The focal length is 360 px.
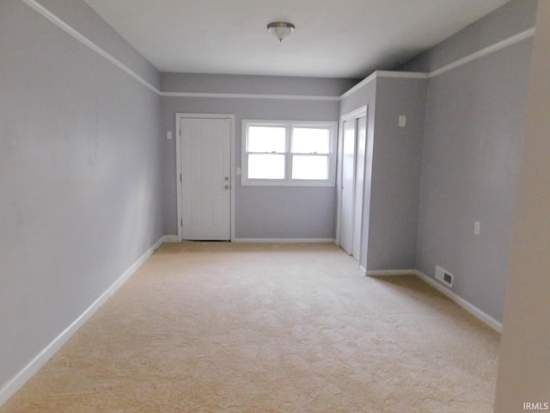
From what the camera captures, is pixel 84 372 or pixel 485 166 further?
pixel 485 166

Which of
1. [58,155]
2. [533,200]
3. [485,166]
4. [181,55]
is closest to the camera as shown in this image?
[533,200]

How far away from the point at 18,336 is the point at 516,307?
8.28 ft

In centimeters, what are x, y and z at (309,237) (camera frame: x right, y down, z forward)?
(58, 51, 596)

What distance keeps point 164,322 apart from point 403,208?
9.56ft

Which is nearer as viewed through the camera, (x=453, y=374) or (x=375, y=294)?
(x=453, y=374)

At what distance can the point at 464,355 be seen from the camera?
255cm

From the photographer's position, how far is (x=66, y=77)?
2.64m

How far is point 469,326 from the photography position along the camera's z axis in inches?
118

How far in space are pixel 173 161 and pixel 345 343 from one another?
406 cm

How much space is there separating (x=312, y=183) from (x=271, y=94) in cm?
156

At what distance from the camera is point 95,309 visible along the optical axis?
316 cm

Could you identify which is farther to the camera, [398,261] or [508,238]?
[398,261]

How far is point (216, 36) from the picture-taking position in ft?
12.4

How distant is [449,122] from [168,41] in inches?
124

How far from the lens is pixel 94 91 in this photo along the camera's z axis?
3111 mm

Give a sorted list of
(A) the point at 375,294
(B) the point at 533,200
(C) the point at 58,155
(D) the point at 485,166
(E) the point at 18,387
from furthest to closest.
(A) the point at 375,294 → (D) the point at 485,166 → (C) the point at 58,155 → (E) the point at 18,387 → (B) the point at 533,200

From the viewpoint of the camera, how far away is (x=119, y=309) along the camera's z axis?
128 inches

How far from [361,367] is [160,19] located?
340 centimetres

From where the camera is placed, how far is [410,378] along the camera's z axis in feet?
7.48

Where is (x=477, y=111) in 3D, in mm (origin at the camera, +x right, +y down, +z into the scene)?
(1830, -858, 3215)

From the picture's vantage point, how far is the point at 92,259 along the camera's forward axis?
3123 mm

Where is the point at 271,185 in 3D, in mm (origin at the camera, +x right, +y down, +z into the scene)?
(-63, -345, 5820)
